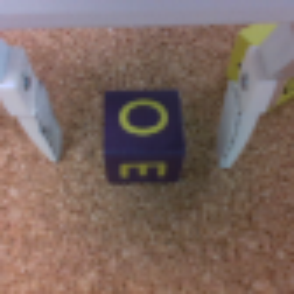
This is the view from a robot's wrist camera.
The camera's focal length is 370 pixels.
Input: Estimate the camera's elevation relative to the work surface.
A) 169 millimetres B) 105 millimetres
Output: A
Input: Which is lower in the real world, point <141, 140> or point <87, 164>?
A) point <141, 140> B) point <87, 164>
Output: B
